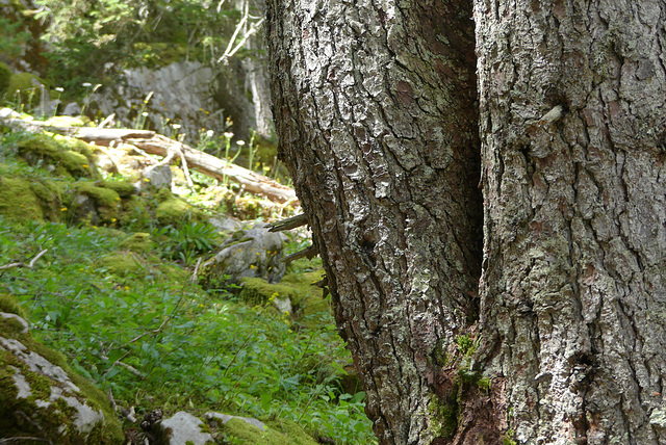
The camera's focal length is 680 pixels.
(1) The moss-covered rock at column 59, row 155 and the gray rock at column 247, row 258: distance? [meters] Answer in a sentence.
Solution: The distance from the moss-covered rock at column 59, row 155 to the gray rock at column 247, row 258 is 1.58 m.
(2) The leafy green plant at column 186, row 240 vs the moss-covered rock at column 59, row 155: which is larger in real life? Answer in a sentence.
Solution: Between the moss-covered rock at column 59, row 155 and the leafy green plant at column 186, row 240, the physically larger object is the moss-covered rock.
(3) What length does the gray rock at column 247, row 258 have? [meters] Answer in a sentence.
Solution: A ruler laid along the gray rock at column 247, row 258 would read about 0.54 m.
